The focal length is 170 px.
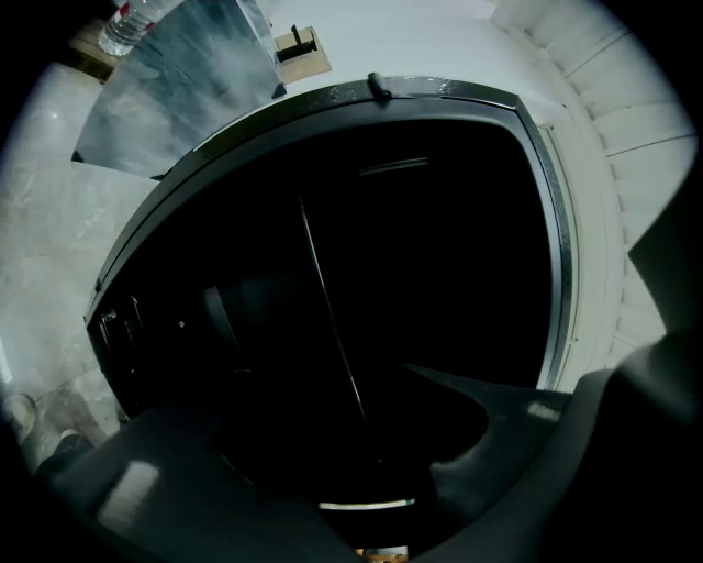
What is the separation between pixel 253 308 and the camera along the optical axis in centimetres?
37.4
